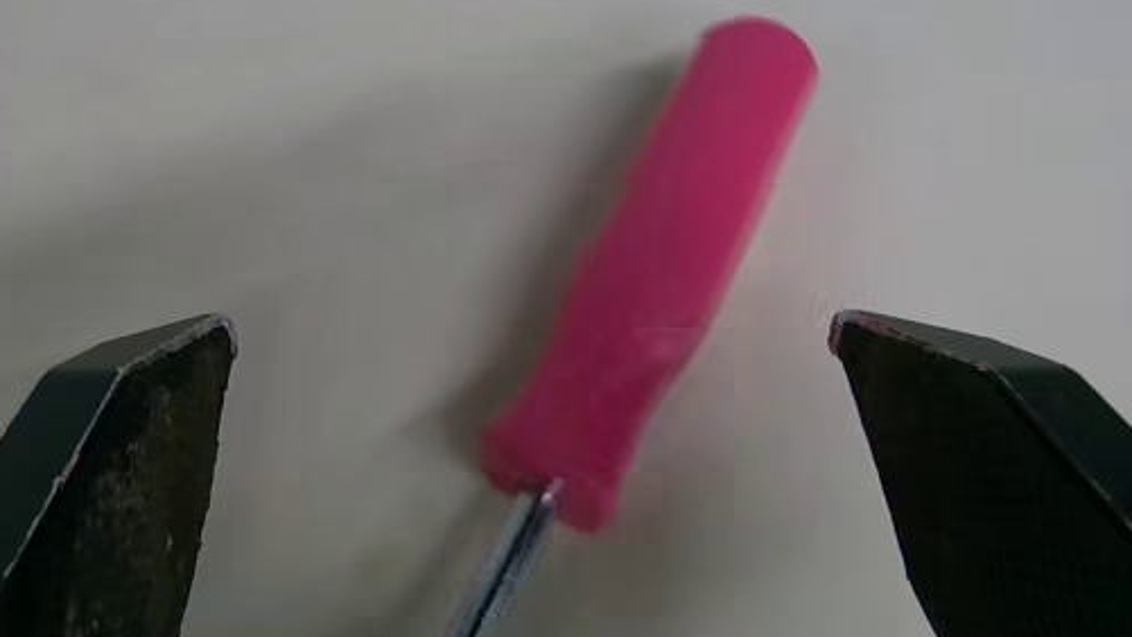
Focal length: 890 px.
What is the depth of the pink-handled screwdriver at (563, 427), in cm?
11.7
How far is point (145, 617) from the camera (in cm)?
7.2
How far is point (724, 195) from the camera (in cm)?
13.0
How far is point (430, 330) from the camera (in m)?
0.131
